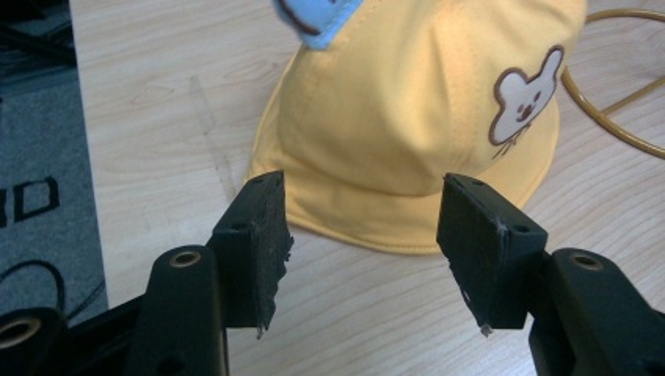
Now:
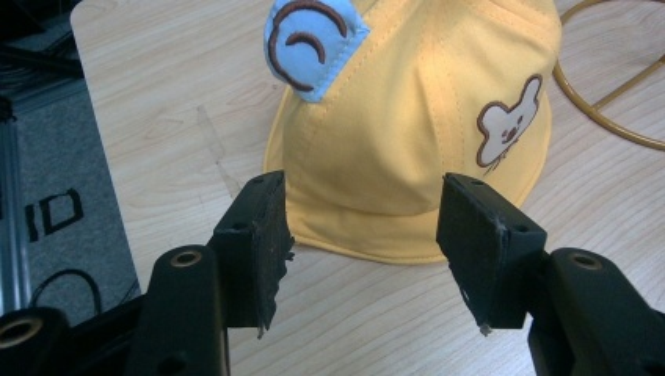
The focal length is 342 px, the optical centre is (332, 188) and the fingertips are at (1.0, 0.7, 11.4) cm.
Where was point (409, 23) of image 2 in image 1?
out of view
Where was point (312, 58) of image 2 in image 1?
out of view
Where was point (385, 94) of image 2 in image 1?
[398, 44]
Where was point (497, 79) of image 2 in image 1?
[519, 44]
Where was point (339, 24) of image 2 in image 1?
out of view
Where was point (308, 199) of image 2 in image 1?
[301, 169]
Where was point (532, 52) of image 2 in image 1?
[555, 22]
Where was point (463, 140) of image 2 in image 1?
[478, 107]
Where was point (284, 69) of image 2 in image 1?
[290, 7]
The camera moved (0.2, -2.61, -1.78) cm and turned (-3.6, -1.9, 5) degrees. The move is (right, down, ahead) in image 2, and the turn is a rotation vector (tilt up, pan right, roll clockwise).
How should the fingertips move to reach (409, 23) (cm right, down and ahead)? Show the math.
Same point in image 1: out of view, so can't triangulate
Estimated depth ≈ 14.3 cm
Right of the camera = (x - centre x) · depth / focal length = (409 - 332) · 14.3 / 342 = 3.2 cm
Down from the camera = (y - centre y) · depth / focal length = (23 - 188) · 14.3 / 342 = -6.9 cm
Offset = (right, down, depth) - fingertips = (3.2, -6.9, 14.3) - (1.0, 0.7, 11.4) = (2.2, -7.6, 2.9) cm
Between the fingers? no
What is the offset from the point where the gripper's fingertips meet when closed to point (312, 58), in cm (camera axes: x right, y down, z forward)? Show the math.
Same point in image 1: out of view, so can't triangulate
Estimated depth ≈ 13.9 cm
Right of the camera = (x - centre x) · depth / focal length = (312 - 332) · 13.9 / 342 = -0.8 cm
Down from the camera = (y - centre y) · depth / focal length = (58 - 188) · 13.9 / 342 = -5.3 cm
Offset = (right, down, depth) - fingertips = (-0.8, -5.3, 13.9) - (1.0, 0.7, 11.4) = (-1.8, -6.0, 2.5) cm
Between the fingers? no
